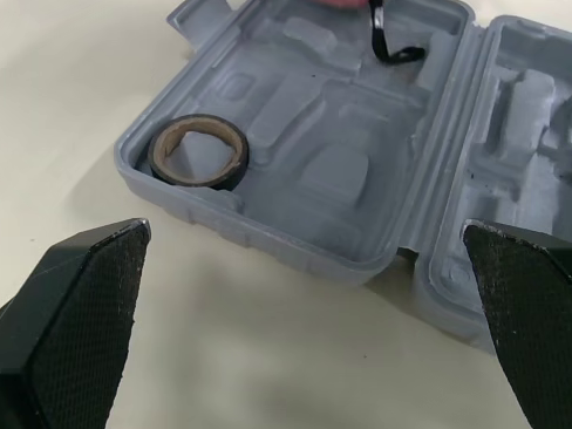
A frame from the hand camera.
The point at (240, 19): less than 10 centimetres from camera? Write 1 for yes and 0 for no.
0
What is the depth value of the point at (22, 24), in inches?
Somewhere near 10.7 inches.
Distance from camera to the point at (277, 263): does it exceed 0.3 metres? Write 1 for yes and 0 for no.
0
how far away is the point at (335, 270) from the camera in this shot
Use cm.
17.1 centimetres, roughly.
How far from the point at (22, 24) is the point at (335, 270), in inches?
About 9.7 inches.
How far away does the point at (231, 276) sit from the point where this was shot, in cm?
About 18.3 centimetres from the camera.
